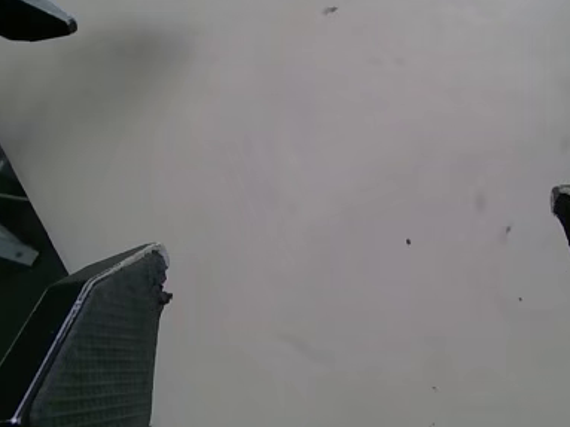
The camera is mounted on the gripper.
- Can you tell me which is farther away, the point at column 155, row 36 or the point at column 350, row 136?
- the point at column 155, row 36
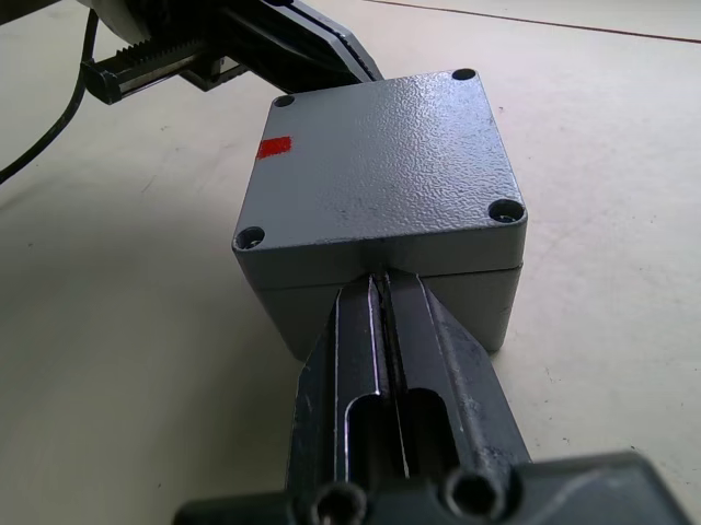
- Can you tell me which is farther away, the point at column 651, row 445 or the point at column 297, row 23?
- the point at column 297, row 23
